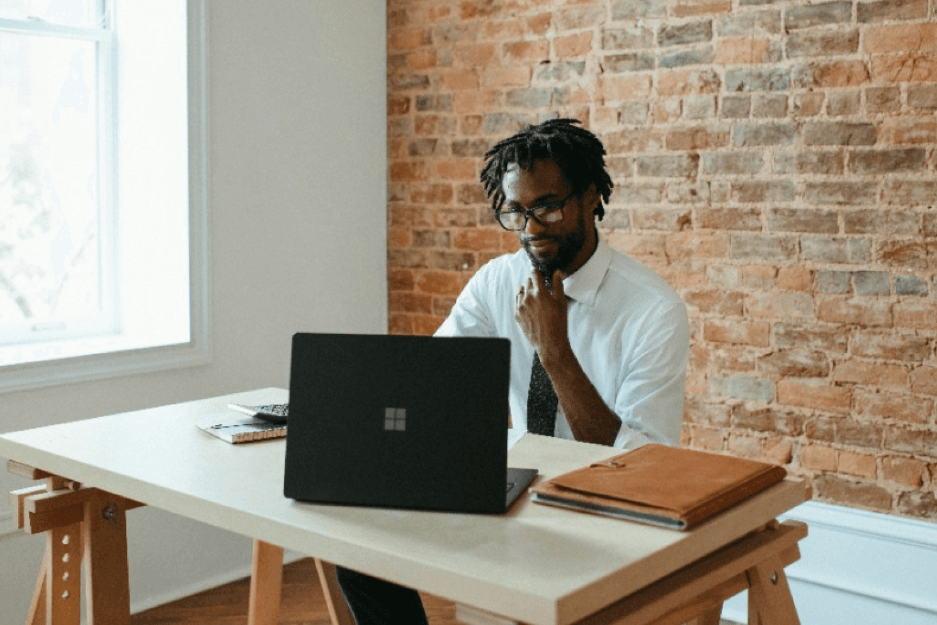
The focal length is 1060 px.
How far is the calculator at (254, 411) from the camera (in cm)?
208.2
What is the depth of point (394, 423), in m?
1.54
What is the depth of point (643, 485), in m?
1.56
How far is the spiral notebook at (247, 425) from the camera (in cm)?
200.4
